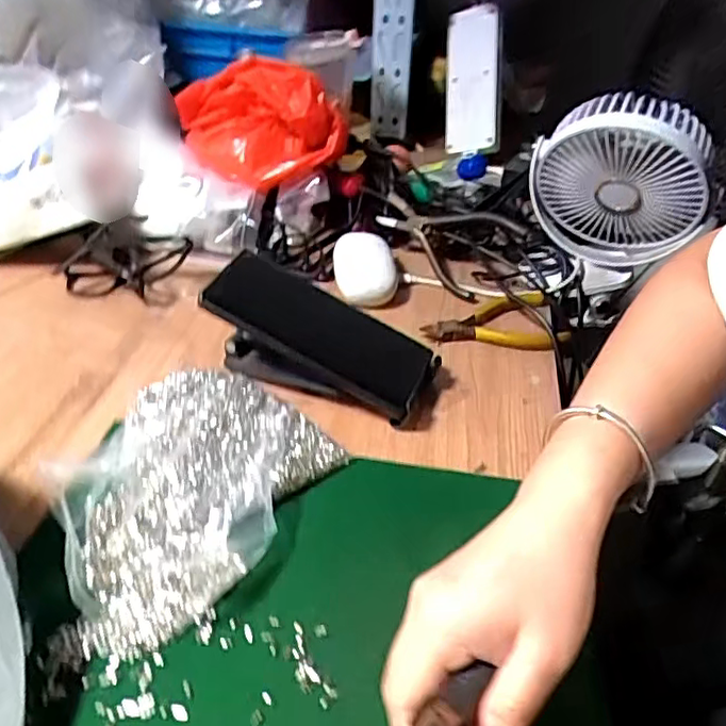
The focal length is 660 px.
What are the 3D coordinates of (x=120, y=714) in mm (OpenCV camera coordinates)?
(-110, 160, 300)

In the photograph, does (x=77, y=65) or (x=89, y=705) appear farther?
(x=77, y=65)

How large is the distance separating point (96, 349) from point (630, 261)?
487 millimetres

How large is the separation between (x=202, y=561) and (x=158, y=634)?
4.2 centimetres

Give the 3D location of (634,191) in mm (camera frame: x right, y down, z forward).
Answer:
(236, -149, 574)

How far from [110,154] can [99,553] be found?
1.277 feet

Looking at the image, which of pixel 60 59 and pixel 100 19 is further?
pixel 100 19

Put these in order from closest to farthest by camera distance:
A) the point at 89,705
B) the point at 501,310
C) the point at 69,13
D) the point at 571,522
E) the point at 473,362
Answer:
the point at 571,522
the point at 89,705
the point at 473,362
the point at 501,310
the point at 69,13

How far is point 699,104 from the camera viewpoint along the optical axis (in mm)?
797

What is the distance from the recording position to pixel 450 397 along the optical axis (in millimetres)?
487

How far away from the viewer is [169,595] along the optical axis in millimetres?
342

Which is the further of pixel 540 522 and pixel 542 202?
pixel 542 202

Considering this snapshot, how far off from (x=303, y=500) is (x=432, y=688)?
164mm

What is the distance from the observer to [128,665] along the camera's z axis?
319 mm

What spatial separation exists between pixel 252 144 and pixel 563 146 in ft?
1.062

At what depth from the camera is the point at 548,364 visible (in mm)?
523

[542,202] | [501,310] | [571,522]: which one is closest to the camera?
[571,522]

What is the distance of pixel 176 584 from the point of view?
1.135 feet

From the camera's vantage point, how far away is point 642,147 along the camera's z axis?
55.5 cm

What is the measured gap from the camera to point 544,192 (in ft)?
2.079

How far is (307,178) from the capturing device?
2.168 ft

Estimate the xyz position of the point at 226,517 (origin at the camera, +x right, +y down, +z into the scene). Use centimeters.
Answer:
(-7.4, 8.4, 35.7)

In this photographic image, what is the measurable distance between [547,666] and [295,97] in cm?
52.7
